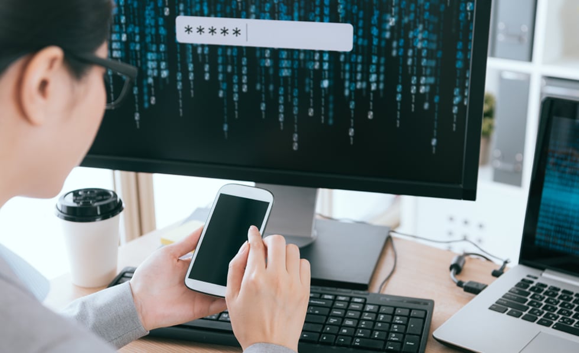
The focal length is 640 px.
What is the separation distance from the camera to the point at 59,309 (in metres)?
0.84

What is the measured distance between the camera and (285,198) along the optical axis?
99 cm

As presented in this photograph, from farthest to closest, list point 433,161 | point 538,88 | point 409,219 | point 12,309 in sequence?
point 409,219
point 538,88
point 433,161
point 12,309

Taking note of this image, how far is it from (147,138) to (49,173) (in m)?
0.41

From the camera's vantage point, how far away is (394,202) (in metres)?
2.55

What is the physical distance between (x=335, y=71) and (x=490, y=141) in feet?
4.83

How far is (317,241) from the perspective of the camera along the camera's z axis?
1.00 m

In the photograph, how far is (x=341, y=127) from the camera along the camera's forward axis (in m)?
0.87

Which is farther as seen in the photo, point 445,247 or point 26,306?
point 445,247

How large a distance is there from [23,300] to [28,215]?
86 cm

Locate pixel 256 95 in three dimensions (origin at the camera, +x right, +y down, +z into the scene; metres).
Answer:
(-0.05, -0.11, 0.88)

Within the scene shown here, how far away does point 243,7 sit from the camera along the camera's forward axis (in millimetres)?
851

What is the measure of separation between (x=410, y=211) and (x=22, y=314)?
1.90m

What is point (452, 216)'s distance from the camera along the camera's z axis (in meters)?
2.15

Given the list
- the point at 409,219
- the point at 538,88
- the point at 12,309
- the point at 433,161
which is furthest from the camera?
the point at 409,219

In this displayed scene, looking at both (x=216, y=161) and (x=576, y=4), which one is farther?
(x=576, y=4)

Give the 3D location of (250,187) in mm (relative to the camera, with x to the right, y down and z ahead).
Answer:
(-48, 14, 800)

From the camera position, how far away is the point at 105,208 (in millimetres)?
879

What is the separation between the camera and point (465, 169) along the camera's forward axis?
2.76 feet

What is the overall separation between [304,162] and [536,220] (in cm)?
32

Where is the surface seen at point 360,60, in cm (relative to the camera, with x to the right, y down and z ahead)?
(9, -15, 83)

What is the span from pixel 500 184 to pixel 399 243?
3.74ft

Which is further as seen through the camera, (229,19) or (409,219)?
(409,219)
